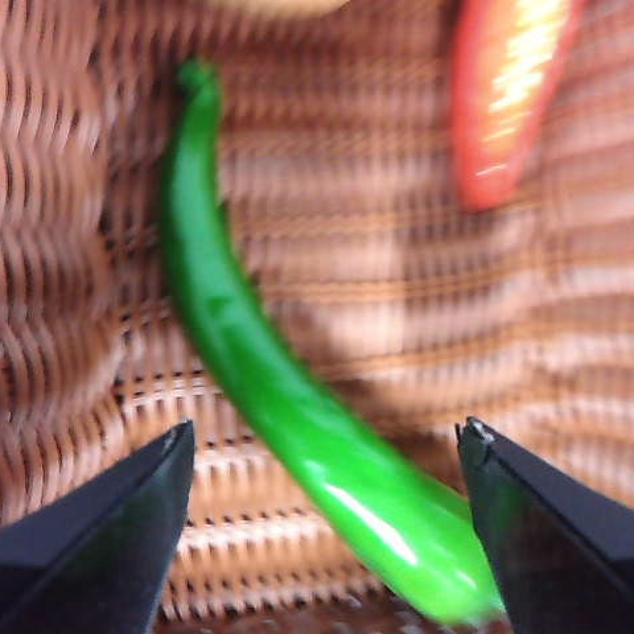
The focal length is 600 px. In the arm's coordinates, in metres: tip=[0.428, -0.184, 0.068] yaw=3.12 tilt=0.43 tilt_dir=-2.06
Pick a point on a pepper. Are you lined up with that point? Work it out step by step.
Pepper: pixel (279, 398)
Spot straight below the gripper: (314, 425)
Gap right in the picture: about -0.009 m
Gap up in the picture: about 0.007 m
Picture right, in the arm's axes = (cos(yaw), sin(yaw)) = (cos(3.12), sin(3.12)) = (-1.000, 0.022)
Picture up, in the arm's axes = (-sin(yaw), cos(yaw)) = (-0.022, -1.000)
Move = gap right * picture right + gap up * picture up = -0.009 * (-1.000, 0.022) + 0.007 * (-0.022, -1.000) = (0.009, -0.007) m
New position = tip + move = (0.428, -0.184) + (0.009, -0.007) = (0.437, -0.191) m
Length of the move = sqrt(0.009^2 + (-0.007)^2) = 0.011 m
Lined up (within 0.02 m)? 0.011 < 0.02, so yes
